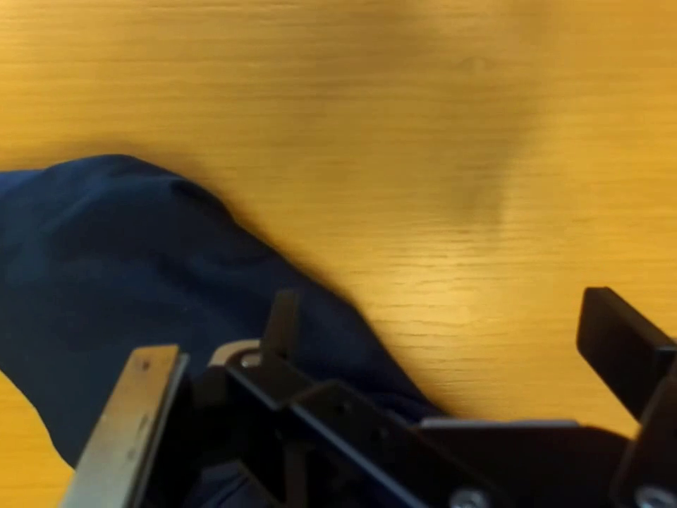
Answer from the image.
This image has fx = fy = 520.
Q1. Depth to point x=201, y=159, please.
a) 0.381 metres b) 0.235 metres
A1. b)

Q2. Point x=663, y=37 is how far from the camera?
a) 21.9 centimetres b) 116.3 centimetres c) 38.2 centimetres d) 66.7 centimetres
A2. a)

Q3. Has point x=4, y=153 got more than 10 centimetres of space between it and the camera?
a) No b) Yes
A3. b)

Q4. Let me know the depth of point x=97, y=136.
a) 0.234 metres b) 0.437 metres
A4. a)

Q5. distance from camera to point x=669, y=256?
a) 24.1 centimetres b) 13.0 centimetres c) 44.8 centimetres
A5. a)

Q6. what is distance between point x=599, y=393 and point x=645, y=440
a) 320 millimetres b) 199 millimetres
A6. b)

